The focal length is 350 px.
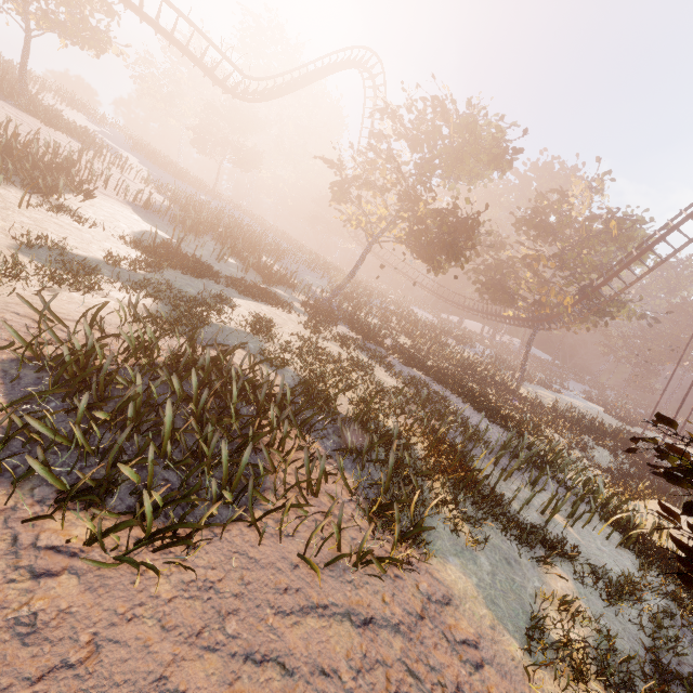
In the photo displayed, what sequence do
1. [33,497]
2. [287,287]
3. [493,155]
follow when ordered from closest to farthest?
1. [33,497]
2. [287,287]
3. [493,155]

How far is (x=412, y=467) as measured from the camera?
328 inches

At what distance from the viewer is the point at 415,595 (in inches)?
196

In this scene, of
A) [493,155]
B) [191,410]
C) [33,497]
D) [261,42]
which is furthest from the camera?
[261,42]

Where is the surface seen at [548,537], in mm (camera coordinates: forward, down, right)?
(8367, 4615, 4877)

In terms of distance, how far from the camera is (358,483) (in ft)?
21.2

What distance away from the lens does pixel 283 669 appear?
3.31m

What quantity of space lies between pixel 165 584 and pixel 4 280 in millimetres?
7617

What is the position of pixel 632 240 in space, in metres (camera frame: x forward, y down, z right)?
(31.11, -9.48, 25.71)

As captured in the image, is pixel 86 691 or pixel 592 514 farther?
pixel 592 514

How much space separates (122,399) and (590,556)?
10697 millimetres

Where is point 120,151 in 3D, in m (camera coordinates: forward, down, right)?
(30.50, -17.20, -19.87)

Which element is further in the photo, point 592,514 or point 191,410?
point 592,514

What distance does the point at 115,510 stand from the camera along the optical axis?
392cm

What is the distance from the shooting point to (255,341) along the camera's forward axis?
11516 millimetres

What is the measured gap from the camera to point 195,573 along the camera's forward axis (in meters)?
3.56

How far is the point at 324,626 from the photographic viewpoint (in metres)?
3.89

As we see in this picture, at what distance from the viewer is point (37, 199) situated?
41.2 feet

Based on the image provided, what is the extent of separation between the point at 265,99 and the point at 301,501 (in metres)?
30.0

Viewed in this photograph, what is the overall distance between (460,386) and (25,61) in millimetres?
32548

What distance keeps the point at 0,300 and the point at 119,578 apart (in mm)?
6366

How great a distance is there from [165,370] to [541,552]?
8772 millimetres

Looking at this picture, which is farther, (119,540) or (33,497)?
(33,497)
